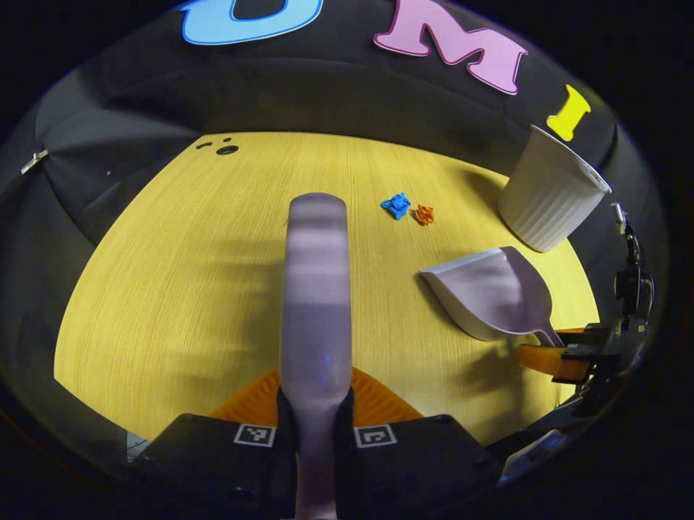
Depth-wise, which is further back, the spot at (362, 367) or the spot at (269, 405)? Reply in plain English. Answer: The spot at (362, 367) is more distant.
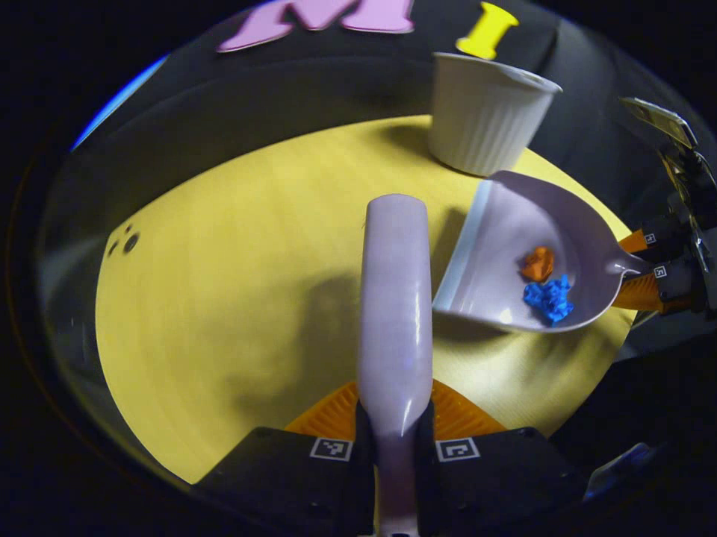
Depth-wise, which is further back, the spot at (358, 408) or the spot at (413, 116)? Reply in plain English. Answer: The spot at (413, 116) is more distant.
